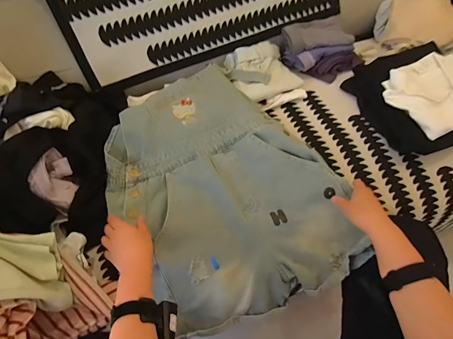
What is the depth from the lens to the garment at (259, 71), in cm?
74.3
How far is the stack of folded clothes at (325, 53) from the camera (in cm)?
77.5
